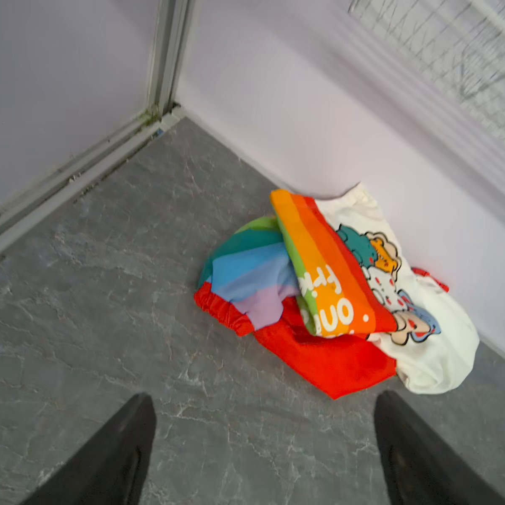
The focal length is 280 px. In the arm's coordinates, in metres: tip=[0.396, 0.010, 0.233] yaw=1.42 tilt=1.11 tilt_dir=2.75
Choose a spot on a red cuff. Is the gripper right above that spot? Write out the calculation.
Red cuff: pixel (222, 307)
Spot straight below the gripper: (151, 439)
Offset right in the image ≈ 0.048 m
Offset up in the image ≈ 0.113 m
Image right, in the arm's axes = (cos(yaw), sin(yaw)) = (cos(1.42), sin(1.42)) = (0.150, 0.989)
Image up, in the arm's axes = (-sin(yaw), cos(yaw)) = (-0.989, 0.150)
Move = offset right * image right + offset up * image up = 0.048 * (0.150, 0.989) + 0.113 * (-0.989, 0.150) = (-0.105, 0.064) m
New position = tip + move = (0.396, 0.010) + (-0.105, 0.064) = (0.291, 0.074) m
Distance to move = sqrt((-0.105)^2 + 0.064^2) = 0.123 m
Lined up (within 0.02 m)? 0.123 >= 0.02, so no
